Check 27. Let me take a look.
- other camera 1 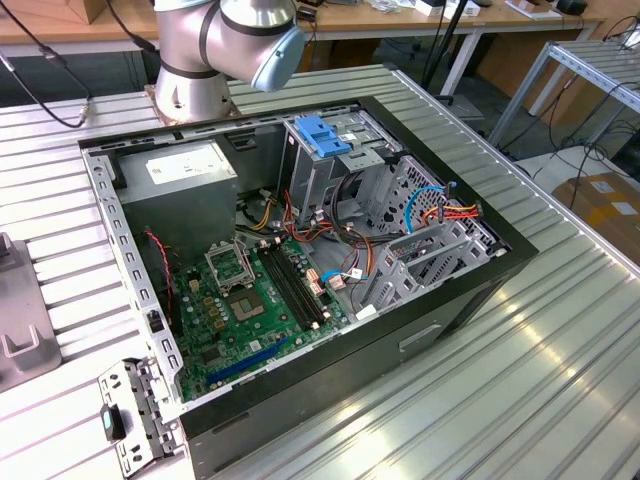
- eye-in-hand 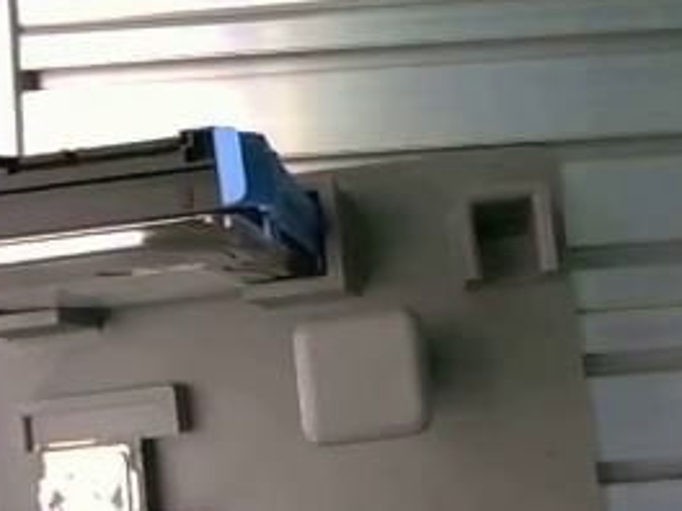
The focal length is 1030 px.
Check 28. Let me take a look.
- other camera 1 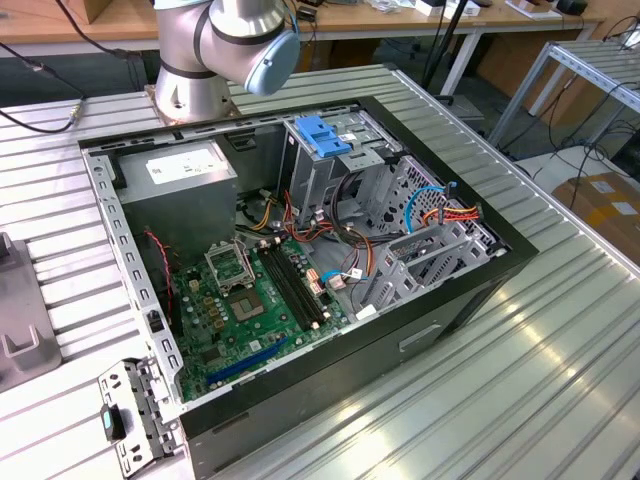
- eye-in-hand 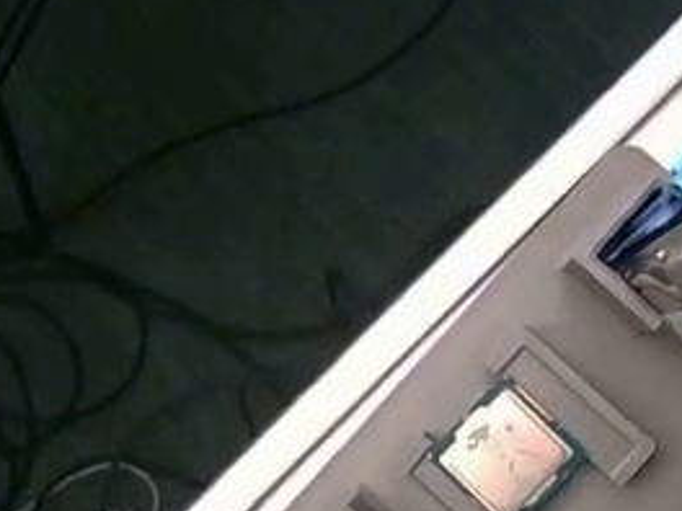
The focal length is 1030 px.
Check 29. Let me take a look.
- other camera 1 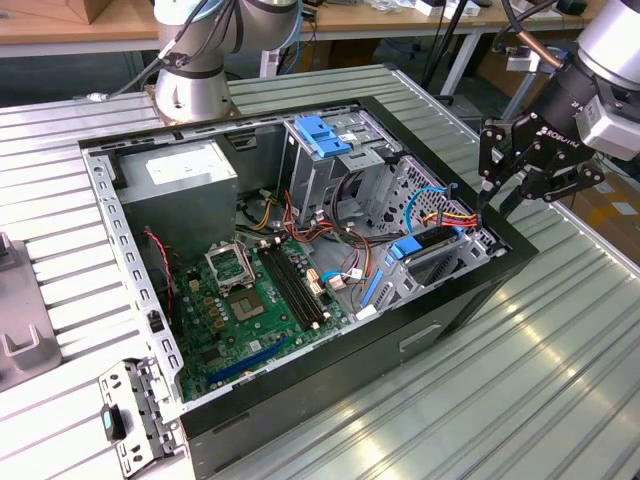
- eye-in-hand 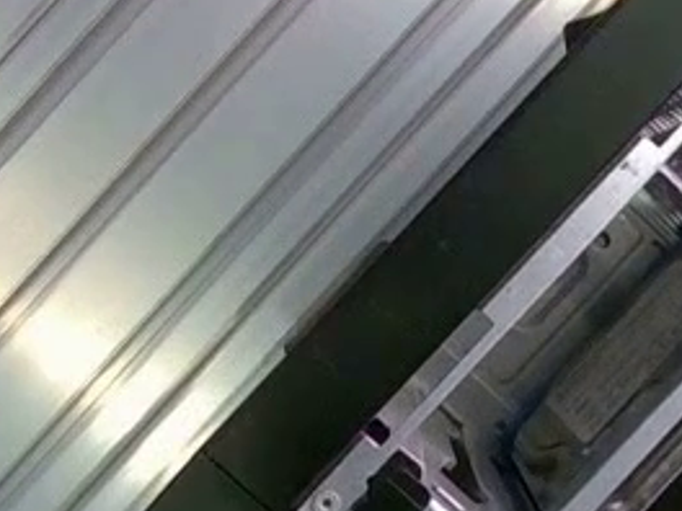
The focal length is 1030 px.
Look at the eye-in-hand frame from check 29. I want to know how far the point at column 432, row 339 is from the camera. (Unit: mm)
182 millimetres
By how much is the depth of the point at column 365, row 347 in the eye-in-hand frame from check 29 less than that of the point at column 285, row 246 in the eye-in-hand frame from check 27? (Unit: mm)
113 millimetres
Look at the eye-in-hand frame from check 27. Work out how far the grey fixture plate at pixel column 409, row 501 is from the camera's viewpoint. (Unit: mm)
360 millimetres
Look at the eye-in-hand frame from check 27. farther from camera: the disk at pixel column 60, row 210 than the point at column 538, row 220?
No
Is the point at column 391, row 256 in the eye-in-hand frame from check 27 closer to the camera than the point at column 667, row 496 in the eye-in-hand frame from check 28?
No
